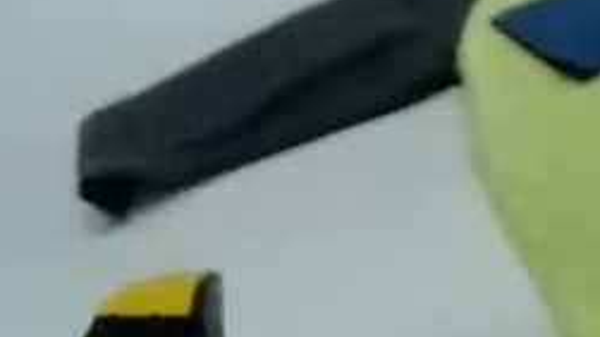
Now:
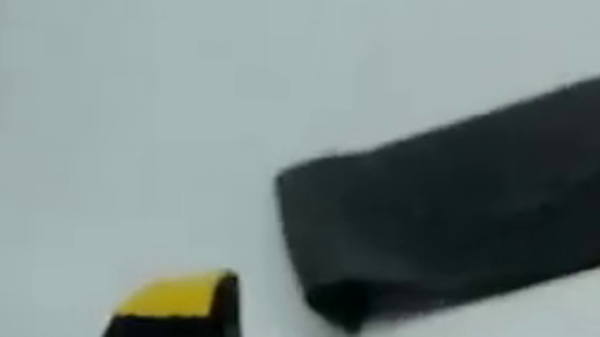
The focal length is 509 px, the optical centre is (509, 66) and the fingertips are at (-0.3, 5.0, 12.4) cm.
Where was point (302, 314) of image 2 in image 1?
[90, 215]
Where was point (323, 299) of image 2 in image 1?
[94, 197]
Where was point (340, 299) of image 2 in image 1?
[104, 195]
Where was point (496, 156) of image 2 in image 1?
[231, 75]
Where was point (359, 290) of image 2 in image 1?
[118, 186]
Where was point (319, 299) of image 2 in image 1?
[91, 198]
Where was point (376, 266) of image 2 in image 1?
[117, 165]
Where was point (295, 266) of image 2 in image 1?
[80, 181]
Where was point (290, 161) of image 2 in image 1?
[99, 109]
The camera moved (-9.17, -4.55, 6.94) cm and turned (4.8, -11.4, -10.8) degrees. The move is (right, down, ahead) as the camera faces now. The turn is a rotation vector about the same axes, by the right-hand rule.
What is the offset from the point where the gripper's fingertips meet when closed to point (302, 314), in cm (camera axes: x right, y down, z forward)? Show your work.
In image 1: (90, 215)
Lens distortion: too large to triangulate
Estimated depth ≈ 19.0 cm
Right of the camera ≈ -9.1 cm
Down from the camera ≈ 10.8 cm
From the fingertips = (right, down, depth) - fingertips = (-9.1, 10.8, 19.0) - (-0.3, 5.0, 12.4) = (-8.8, 5.8, 6.6) cm
Between the fingers? no
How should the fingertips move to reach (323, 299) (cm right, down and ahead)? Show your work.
In image 1: (94, 197)
Lens distortion: too large to triangulate
Estimated depth ≈ 17.8 cm
Right of the camera ≈ -7.4 cm
Down from the camera ≈ 9.3 cm
From the fingertips = (right, down, depth) - fingertips = (-7.4, 9.3, 17.8) - (-0.3, 5.0, 12.4) = (-7.1, 4.3, 5.4) cm
Between the fingers? no
